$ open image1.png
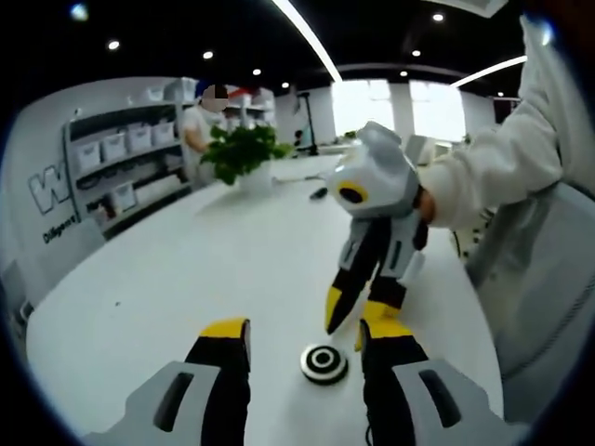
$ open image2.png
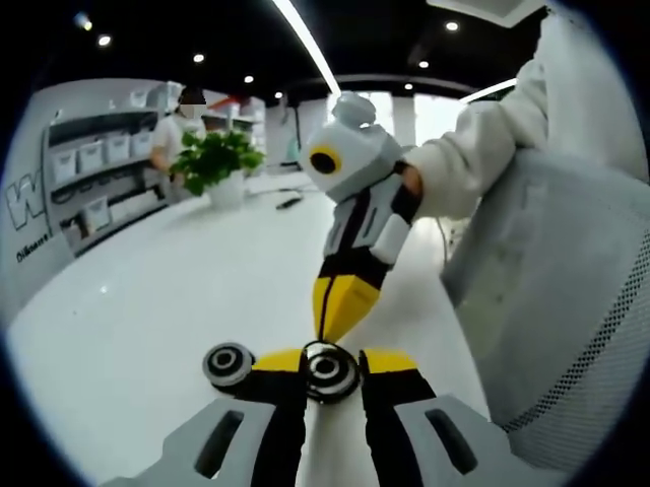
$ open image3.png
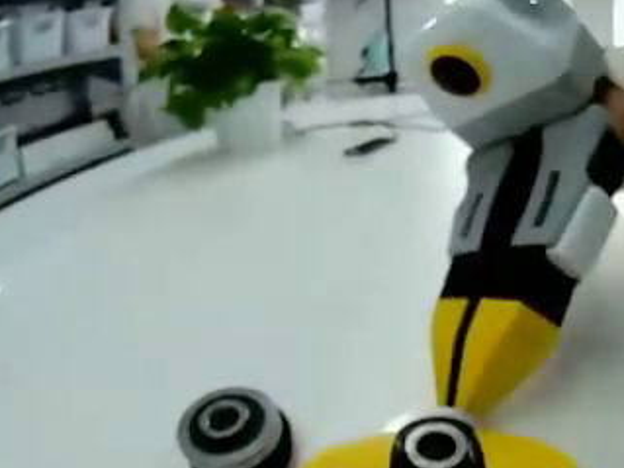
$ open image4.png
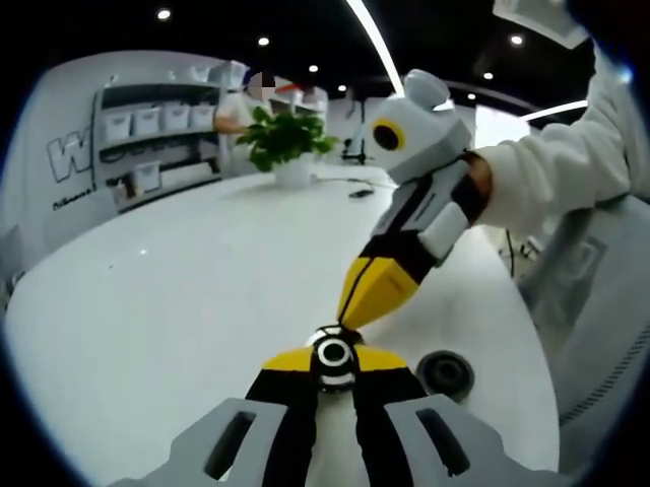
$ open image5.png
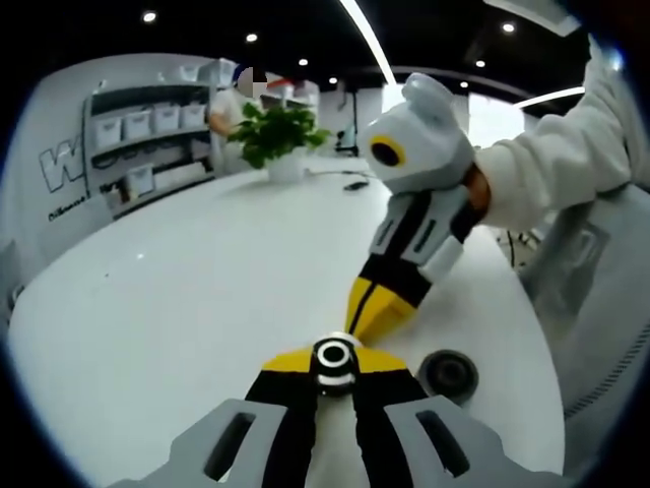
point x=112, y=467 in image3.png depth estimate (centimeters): 14.6
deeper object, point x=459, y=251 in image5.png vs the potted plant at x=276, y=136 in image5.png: potted plant at x=276, y=136 in image5.png
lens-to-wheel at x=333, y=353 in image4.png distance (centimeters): 12.1
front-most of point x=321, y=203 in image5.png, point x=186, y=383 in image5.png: point x=186, y=383 in image5.png
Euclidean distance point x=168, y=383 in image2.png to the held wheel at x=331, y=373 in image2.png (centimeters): 14.6
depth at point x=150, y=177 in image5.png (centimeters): 148.3
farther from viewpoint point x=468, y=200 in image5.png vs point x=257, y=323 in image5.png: point x=257, y=323 in image5.png
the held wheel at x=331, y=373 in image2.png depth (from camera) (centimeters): 12.5
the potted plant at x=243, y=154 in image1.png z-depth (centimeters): 65.5
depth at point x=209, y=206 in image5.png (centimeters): 52.6
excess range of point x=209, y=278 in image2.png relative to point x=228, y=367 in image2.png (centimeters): 15.3
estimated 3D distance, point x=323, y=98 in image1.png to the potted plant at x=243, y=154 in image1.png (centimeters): 488.6
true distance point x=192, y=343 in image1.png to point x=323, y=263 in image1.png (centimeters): 22.6
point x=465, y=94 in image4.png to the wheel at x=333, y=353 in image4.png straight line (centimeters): 562.5
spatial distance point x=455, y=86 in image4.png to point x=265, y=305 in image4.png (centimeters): 508.5
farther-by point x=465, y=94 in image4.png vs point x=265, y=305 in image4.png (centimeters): 299.5
